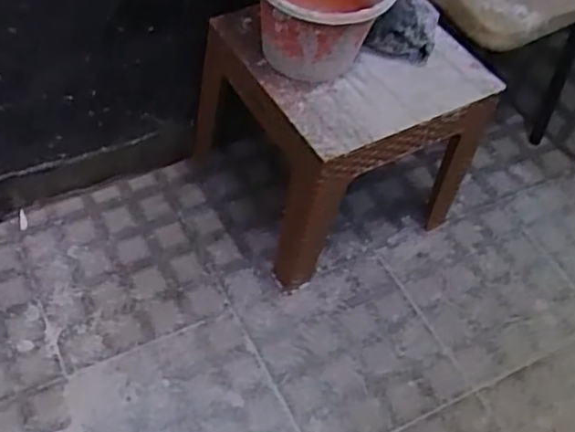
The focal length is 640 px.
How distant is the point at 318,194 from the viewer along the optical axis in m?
1.201

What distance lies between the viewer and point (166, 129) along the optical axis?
4.858 ft

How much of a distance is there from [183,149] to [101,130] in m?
0.214

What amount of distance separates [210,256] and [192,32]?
1.625 ft

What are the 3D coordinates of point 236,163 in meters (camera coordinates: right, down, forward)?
(-0.126, -0.127, 1.562)

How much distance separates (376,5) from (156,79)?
1.742 feet

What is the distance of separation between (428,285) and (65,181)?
0.869 metres

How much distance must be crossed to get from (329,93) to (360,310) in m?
0.503

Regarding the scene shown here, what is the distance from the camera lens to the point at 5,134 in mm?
1265

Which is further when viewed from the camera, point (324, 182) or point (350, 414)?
point (350, 414)

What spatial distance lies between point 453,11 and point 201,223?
69.3cm

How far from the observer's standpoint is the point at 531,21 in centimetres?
127.1

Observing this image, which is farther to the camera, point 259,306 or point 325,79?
point 259,306

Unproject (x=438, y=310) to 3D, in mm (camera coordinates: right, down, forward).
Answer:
(331, 211, 1446)

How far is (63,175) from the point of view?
4.703 ft

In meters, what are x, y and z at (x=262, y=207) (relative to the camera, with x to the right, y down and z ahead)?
(-0.064, -0.020, 1.581)

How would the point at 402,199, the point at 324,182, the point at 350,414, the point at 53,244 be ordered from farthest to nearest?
the point at 402,199, the point at 53,244, the point at 350,414, the point at 324,182

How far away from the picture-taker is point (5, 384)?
123.0 centimetres

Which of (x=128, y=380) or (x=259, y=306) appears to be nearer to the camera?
(x=128, y=380)

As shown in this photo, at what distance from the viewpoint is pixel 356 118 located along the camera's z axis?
1.174 meters

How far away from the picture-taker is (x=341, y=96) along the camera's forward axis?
3.969 feet

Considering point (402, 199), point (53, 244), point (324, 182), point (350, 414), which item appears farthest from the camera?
point (402, 199)

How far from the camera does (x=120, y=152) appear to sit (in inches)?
57.96
